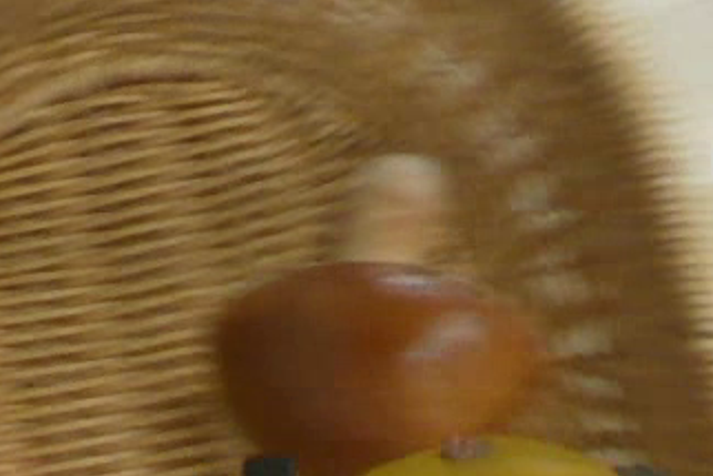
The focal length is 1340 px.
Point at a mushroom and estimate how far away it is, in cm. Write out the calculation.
Pixel: (364, 359)
Endpoints: (231, 411), (461, 277)
Size in pixels = √((461 - 231)² + (411 - 277)²) = 266 px
Real size ≈ 6.2 cm
Depth = focal length · real size / size in pixels = 1340 · 6.2 / 266 = 31.2 cm
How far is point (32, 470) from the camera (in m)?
0.355
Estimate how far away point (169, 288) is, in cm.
35.3
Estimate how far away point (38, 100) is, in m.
0.359
